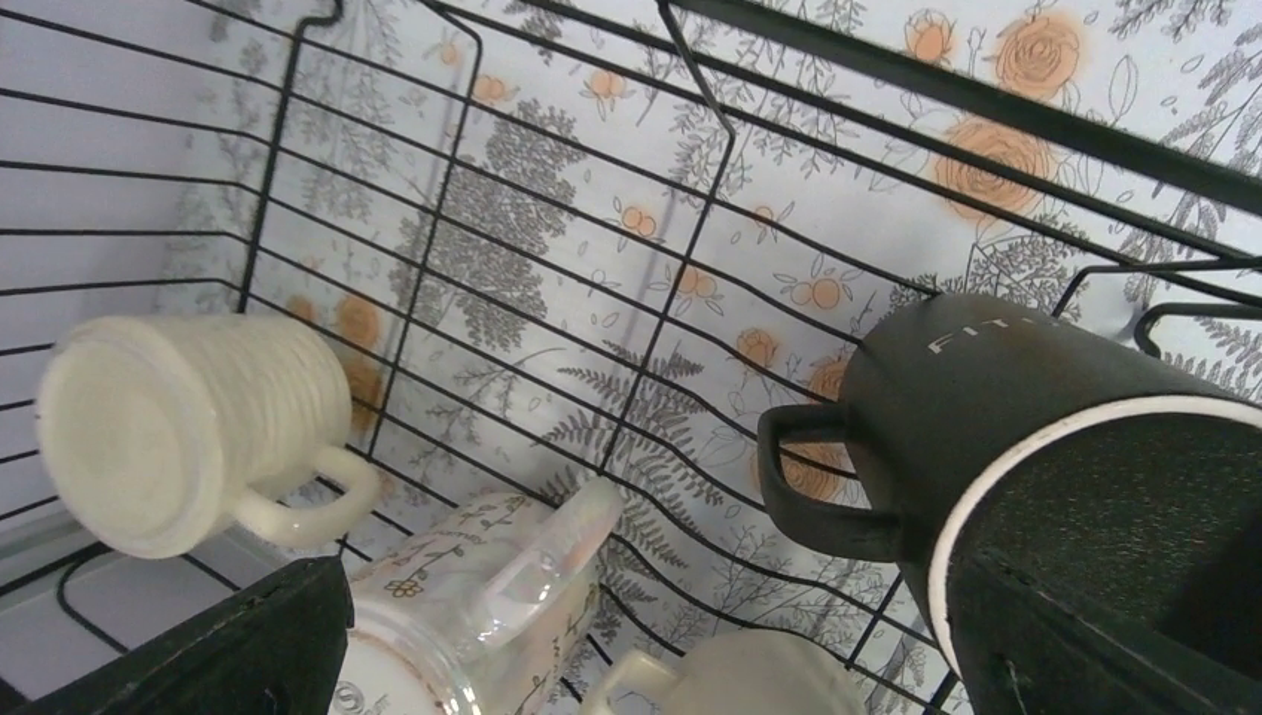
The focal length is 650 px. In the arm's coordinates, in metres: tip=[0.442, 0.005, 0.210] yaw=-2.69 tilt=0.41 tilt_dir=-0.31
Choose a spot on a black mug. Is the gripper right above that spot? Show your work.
Black mug: pixel (1049, 450)
Where the gripper would land: (782, 364)
Offset right in the picture: about 0.066 m
Offset up in the picture: about 0.009 m (as if seen from straight overhead; perspective puts the point's pixel below the landing spot)
Picture right, in the arm's axes = (cos(yaw), sin(yaw)) = (cos(-2.69), sin(-2.69)) = (-0.900, -0.436)
Picture up, in the arm's axes = (-sin(yaw), cos(yaw)) = (0.436, -0.900)
Move = offset right * picture right + offset up * picture up = 0.066 * (-0.900, -0.436) + 0.009 * (0.436, -0.900) = (-0.055, -0.037) m
Target = tip + move = (0.442, 0.005) + (-0.055, -0.037) = (0.387, -0.032) m
Length of the move = sqrt((-0.055)^2 + (-0.037)^2) = 0.066 m
Lined up (within 0.02 m)? 0.066 >= 0.02, so no
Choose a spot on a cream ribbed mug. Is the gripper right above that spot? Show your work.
Cream ribbed mug: pixel (195, 405)
Where the gripper would land: (782, 364)
Offset right in the picture: about -0.211 m
Offset up in the picture: about -0.006 m
Picture right, in the arm's axes = (cos(yaw), sin(yaw)) = (cos(-2.69), sin(-2.69)) = (-0.900, -0.436)
Picture up, in the arm's axes = (-sin(yaw), cos(yaw)) = (0.436, -0.900)
Move = offset right * picture right + offset up * picture up = -0.211 * (-0.900, -0.436) + (-0.006) * (0.436, -0.900) = (0.187, 0.097) m
Target = tip + move = (0.442, 0.005) + (0.187, 0.097) = (0.629, 0.102) m
Length of the move = sqrt(0.187^2 + 0.097^2) = 0.211 m
Lined up (within 0.02 m)? 0.211 >= 0.02, so no
